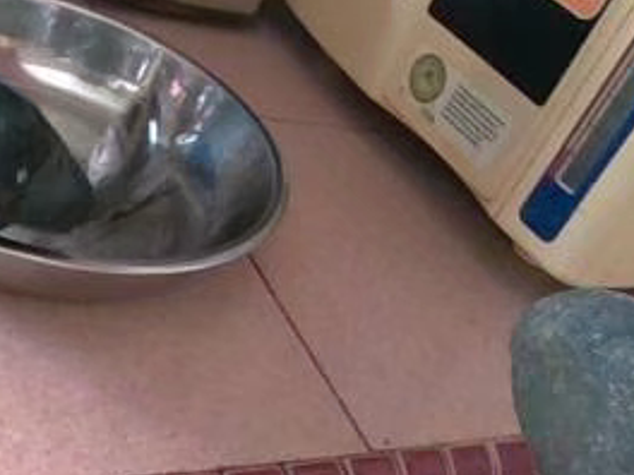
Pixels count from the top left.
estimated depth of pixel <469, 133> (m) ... 0.387
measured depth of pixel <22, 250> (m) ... 0.246
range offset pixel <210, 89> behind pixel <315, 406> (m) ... 0.069
